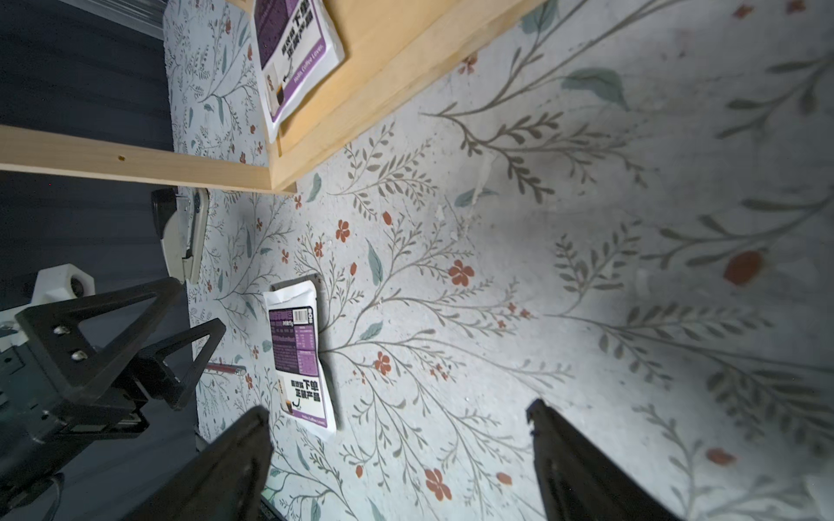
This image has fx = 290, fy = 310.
Q: Where is the thin red pen @ (223,369) left-right relative to the gripper fingers, and how far? (in m) Round it.
A: left: 0.25
Q: how far is the thin red pen @ (223,369) in front of gripper along the direction its pointing
(in m) Round it. Digits only.
A: 0.23
